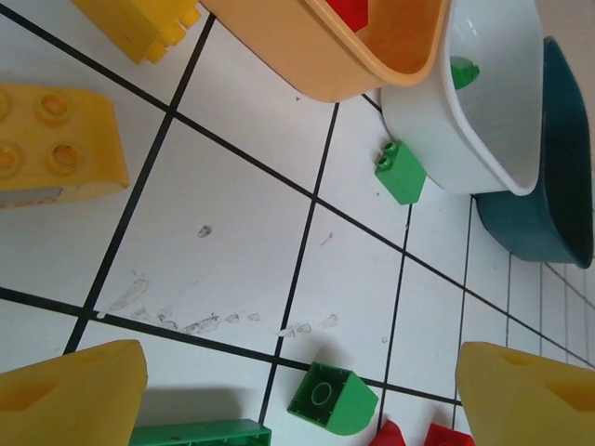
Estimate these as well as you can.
With a dark bar growing down from the image's top, would the green brick @ column 236, row 432 stay uncovered longer than the rounded yellow brick @ column 189, row 19?
yes
Looking from the camera, on which side of the rounded yellow brick @ column 189, row 19 would you find the green lego @ column 331, row 399, right or left?
right
Suppose a robot labels objects in order along a horizontal pass, and the rounded yellow brick @ column 189, row 19 gets an earlier label than the green lego @ column 331, row 399. Did it start at the left or right?
left
